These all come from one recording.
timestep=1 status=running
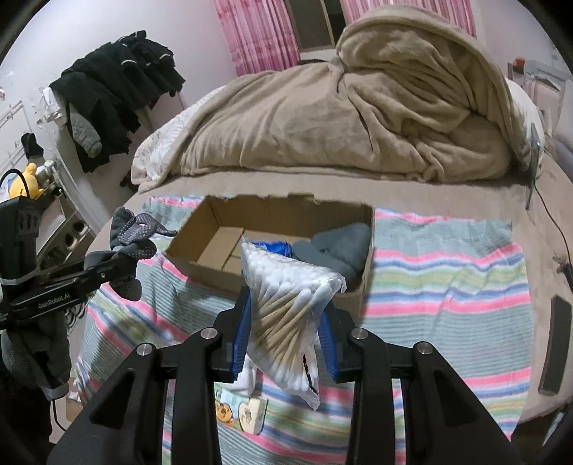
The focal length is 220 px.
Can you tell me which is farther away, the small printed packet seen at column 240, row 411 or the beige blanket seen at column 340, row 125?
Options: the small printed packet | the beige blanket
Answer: the beige blanket
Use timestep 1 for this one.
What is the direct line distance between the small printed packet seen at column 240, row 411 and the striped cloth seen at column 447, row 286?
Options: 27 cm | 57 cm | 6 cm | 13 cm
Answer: 27 cm
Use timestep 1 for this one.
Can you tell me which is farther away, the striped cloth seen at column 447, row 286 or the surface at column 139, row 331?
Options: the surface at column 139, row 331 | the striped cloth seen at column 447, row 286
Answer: the surface at column 139, row 331
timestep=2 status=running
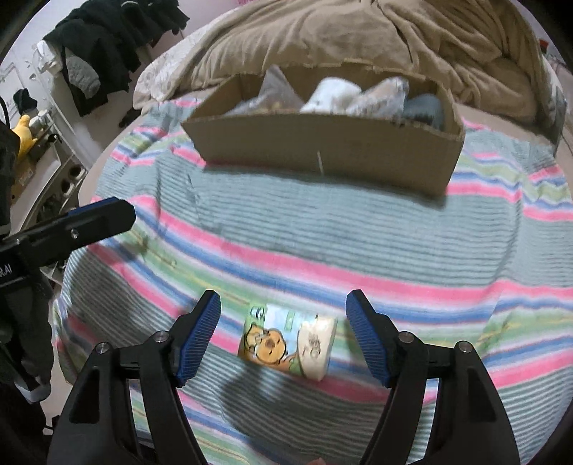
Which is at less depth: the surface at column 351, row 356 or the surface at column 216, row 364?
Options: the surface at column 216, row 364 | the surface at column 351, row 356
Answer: the surface at column 351, row 356
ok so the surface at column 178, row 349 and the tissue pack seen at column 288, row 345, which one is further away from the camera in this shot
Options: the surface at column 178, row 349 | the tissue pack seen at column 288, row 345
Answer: the tissue pack seen at column 288, row 345
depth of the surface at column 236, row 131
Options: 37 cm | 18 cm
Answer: 18 cm
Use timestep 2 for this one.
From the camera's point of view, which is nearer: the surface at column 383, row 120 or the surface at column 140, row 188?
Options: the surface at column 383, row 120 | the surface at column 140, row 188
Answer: the surface at column 383, row 120
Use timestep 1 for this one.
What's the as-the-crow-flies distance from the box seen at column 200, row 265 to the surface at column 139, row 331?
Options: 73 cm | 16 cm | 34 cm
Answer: 16 cm
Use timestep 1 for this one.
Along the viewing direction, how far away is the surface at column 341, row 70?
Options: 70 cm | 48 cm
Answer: 48 cm
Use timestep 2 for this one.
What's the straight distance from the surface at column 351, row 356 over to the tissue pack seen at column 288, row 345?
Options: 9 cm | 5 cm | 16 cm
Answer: 5 cm
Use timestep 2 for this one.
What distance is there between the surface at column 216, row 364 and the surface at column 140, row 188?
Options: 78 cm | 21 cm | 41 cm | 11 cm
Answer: 21 cm
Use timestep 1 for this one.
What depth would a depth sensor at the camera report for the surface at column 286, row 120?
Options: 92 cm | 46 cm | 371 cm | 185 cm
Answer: 46 cm
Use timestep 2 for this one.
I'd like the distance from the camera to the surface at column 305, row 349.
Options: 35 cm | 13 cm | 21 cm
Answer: 13 cm
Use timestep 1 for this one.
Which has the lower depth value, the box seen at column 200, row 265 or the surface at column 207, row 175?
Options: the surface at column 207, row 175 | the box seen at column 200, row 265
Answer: the box seen at column 200, row 265
